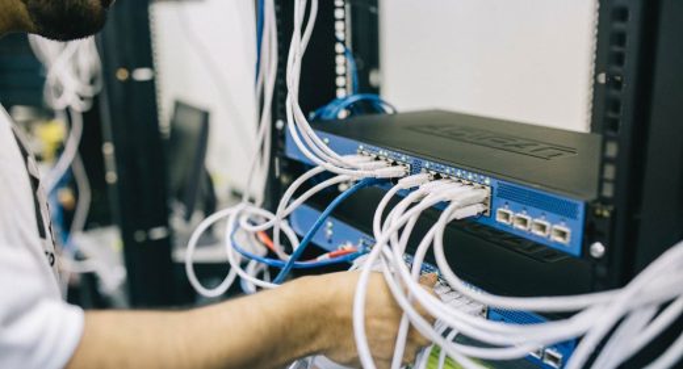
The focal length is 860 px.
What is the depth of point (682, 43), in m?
0.765
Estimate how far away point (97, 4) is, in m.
1.333
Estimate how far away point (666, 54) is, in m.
0.775
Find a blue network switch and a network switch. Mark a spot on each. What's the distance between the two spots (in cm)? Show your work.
Blue network switch: at (503, 201), depth ~ 93.2 cm
Network switch: at (487, 162), depth ~ 102.2 cm
Offset in the image plane ~ 4.5 cm
Depth offset = 102.2 - 93.2 = 9.0 cm
Straight-line distance = sqrt(offset in the image plane**2 + depth offset**2) = sqrt(4.5**2 + 9.0**2) = 10.1 cm
